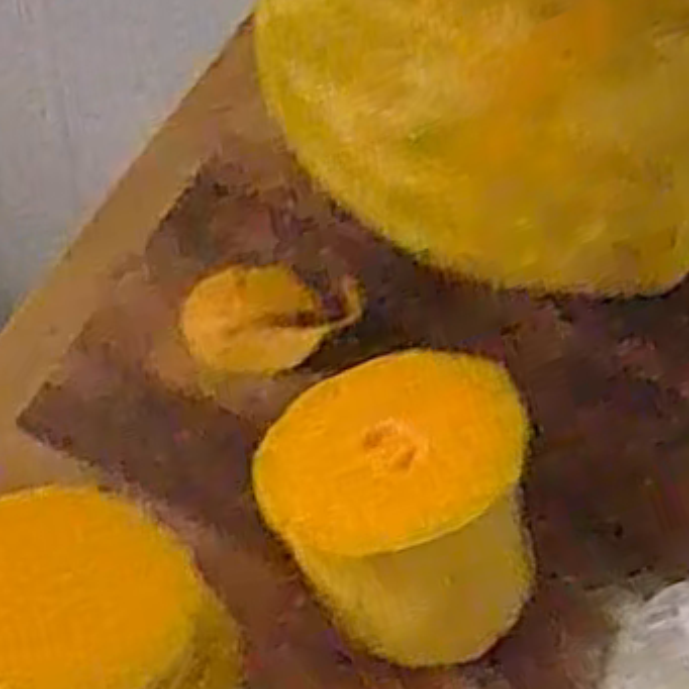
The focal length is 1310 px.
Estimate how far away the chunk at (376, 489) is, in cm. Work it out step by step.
Endpoints: (415, 349), (417, 670)
Actual size ≈ 11.5 cm
Size in pixels = √((417 - 415)² + (670 - 349)²) = 321 px
Depth = focal length × actual size / size in pixels = 1310 × 11.5 / 321 = 46.9 cm
